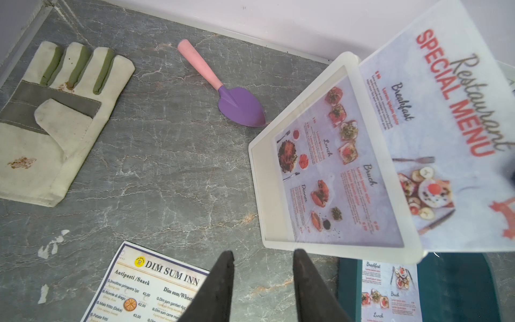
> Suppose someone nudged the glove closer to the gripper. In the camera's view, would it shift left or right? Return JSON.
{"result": "right"}
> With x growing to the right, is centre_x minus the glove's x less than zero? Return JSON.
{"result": "no"}
